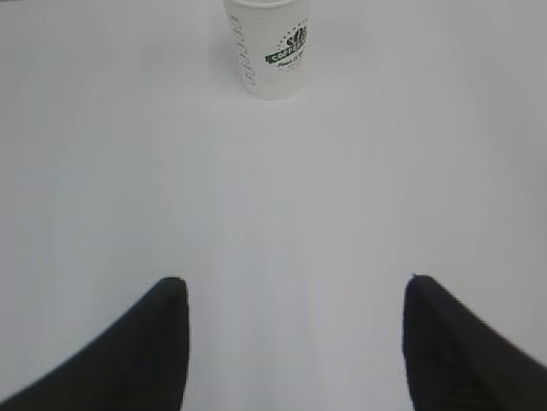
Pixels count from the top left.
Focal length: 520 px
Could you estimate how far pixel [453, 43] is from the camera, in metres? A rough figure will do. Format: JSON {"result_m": 0.55}
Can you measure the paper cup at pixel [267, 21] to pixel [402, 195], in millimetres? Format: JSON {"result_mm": 183}
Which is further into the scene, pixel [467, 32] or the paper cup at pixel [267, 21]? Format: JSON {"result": "pixel [467, 32]"}
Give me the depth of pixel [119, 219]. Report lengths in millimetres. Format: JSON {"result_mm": 436}
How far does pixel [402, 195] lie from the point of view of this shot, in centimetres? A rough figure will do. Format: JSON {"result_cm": 44}
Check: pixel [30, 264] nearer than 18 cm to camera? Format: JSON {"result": false}
